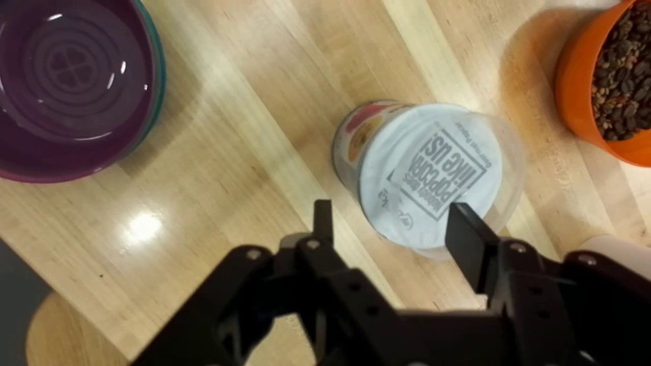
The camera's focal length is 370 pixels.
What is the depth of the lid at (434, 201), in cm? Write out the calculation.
True span ≈ 7.6 cm
Edges: (419, 252), (464, 108)
Apparent span = √((464 − 419)² + (252 − 108)²) = 151 px
Depth = focal length × true span ÷ apparent span = 370 × 7.6 ÷ 151 = 18.6 cm
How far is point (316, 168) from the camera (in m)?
0.27
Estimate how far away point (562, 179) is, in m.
0.30
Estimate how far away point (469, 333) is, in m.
0.09
